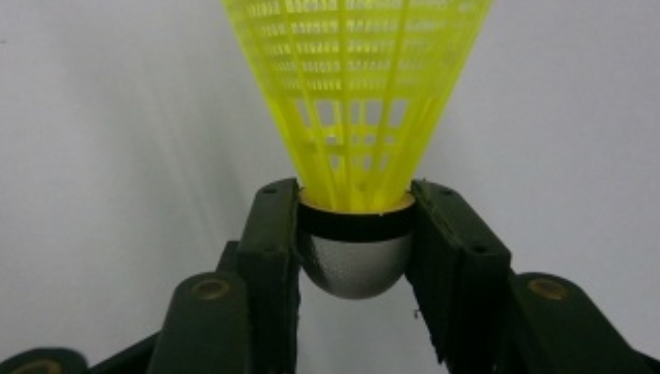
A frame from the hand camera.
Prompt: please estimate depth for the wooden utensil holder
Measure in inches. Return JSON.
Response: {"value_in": null}

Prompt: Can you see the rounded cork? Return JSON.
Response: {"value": true}

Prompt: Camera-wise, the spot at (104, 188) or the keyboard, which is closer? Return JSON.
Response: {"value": null}

